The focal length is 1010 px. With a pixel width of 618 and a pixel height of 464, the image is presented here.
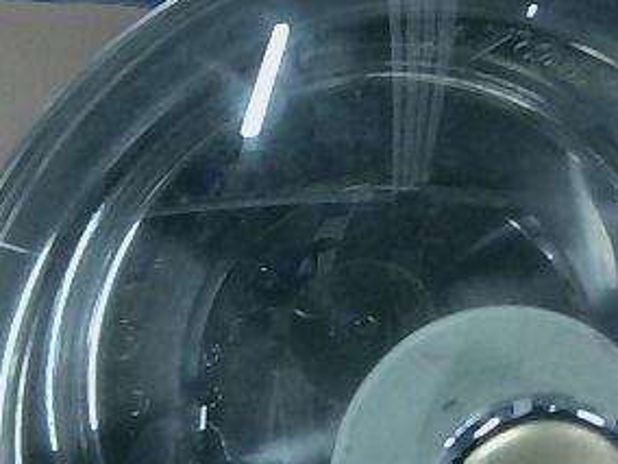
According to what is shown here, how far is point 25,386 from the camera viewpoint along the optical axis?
231 mm

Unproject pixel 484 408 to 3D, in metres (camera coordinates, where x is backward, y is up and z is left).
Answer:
(-0.174, -0.031, -0.030)

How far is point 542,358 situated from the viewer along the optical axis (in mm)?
184

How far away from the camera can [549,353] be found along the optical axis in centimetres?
18.5

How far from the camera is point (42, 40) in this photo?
352 millimetres

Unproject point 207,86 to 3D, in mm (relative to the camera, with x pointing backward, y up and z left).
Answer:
(-229, 33, 23)

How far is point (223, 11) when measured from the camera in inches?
8.80

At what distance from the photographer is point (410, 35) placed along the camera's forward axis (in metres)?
0.231

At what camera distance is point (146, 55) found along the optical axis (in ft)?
0.734

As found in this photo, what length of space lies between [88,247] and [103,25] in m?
0.144

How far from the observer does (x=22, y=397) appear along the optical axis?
231 mm

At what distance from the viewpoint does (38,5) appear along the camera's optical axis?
0.351 meters

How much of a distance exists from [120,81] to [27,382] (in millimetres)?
71

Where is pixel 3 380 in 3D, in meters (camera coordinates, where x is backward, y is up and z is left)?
(-0.229, -0.033, 0.068)

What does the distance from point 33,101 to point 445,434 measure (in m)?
0.226
